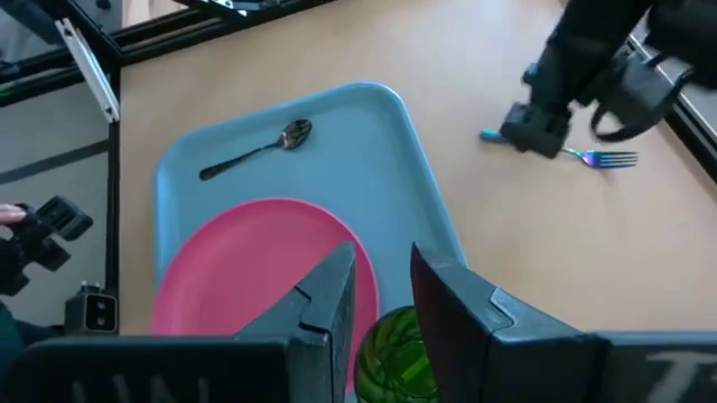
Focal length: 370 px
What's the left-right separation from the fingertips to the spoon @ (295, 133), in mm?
Roughly 95 mm left for the spoon @ (295, 133).

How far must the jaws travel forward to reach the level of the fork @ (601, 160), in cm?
The fork @ (601, 160) is 33.7 cm ahead.

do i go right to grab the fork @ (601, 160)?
Yes.

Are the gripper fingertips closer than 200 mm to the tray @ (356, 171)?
No.

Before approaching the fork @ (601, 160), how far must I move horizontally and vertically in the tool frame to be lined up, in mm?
Shift 290 mm right and 53 mm down.

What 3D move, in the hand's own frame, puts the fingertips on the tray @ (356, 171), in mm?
It's 10 mm left, 75 mm down and 363 mm forward.

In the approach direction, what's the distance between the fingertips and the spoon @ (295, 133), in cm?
40.8 cm ahead.

